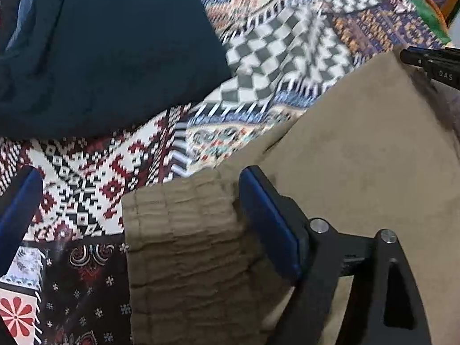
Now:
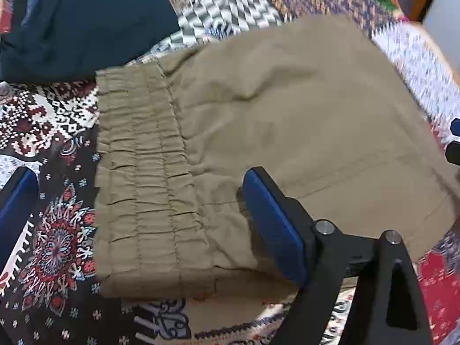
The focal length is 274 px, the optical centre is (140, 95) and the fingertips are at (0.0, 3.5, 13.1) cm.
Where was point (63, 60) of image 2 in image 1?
[64, 108]
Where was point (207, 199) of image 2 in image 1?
out of view
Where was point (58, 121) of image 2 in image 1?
[61, 195]
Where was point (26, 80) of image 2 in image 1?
[13, 135]
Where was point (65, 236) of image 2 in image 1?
out of view
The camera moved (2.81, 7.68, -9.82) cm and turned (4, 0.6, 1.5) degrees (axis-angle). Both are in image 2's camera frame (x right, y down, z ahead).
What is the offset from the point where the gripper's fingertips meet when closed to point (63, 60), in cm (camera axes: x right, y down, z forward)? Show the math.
Match in image 1: (64, 108)
Lens distortion: small
Corrected for the turn = (64, 108) rotated by (-4, -0.6, -1.5) degrees = (61, 129)
Disparity in y = 129 - 60 = 69 px
Pixels from centre = 129 - 95 = 34 px
Depth = (focal length · move down - pixels from centre · move ahead) / disparity = (274 · 7.68 - 34 · (-9.82)) / 69 = (2104.32 - (-333.88)) / 69 = 2438.2 / 69 = 35.3 cm
Right of the camera ≈ -10.3 cm
Down from the camera ≈ -4.7 cm
Offset = (right, down, depth) - fingertips = (-10.3, -4.7, 35.3) - (0.0, 3.5, 13.1) = (-10.3, -8.2, 22.2) cm
Between the fingers? no
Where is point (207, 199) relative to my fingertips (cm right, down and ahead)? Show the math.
Match in image 1: out of view, so can't triangulate
Depth by eye ≈ 12.3 cm
Right of the camera ≈ 3.2 cm
Down from the camera ≈ 5.0 cm
Offset = (right, down, depth) - fingertips = (3.2, 5.0, 12.3) - (0.0, 3.5, 13.1) = (3.2, 1.5, -0.8) cm
Between the fingers? maybe
